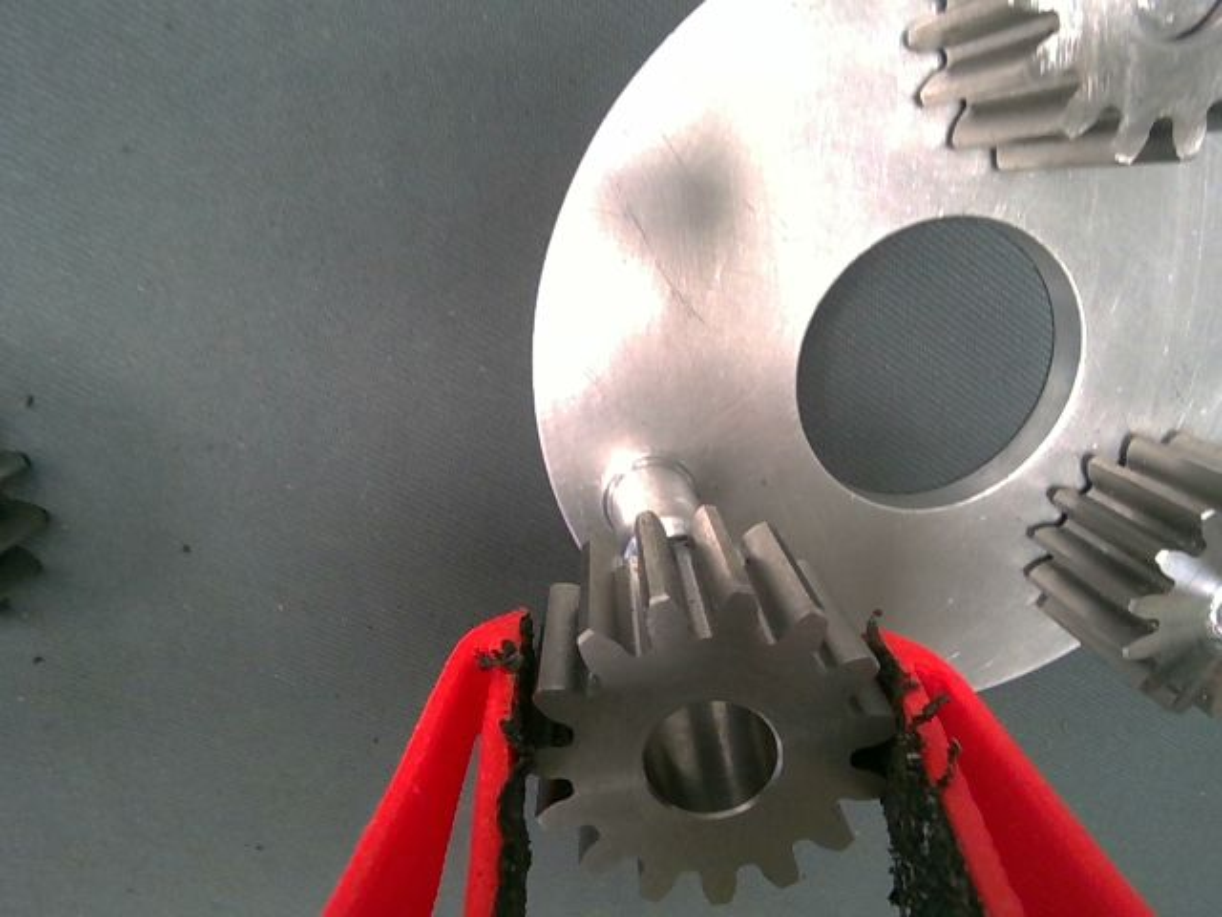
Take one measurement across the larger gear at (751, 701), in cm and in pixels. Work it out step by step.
Real size ~ 3.8 cm
Opposite edges: (543, 712), (883, 695)
Size in the image = sqrt((883 - 543)**2 + (712 - 695)**2) = 340 px
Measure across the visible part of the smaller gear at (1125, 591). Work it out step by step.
Real size ~ 4.2 cm
Opposite edges: (1125, 449), (1125, 675)
Size in the image = 675 - 449 = 226 px
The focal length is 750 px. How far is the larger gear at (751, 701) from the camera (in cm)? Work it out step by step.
Distance from the camera = focal length * real size / size in the image = 750 * 3.8 / 340 = 8.4 cm
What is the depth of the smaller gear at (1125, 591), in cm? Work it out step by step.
Distance from the camera = focal length * real size / size in the image = 750 * 4.2 / 226 = 13.9 cm
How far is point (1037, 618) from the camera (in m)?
0.153
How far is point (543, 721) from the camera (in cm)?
8.2
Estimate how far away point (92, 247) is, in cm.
11.8
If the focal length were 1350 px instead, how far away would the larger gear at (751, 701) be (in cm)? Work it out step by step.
Distance from the camera = focal length * real size / size in the image = 1350 * 3.8 / 340 = 15.1 cm
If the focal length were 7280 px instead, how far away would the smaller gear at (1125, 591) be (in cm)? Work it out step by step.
Distance from the camera = focal length * real size / size in the image = 7280 * 4.2 / 226 = 135.3 cm
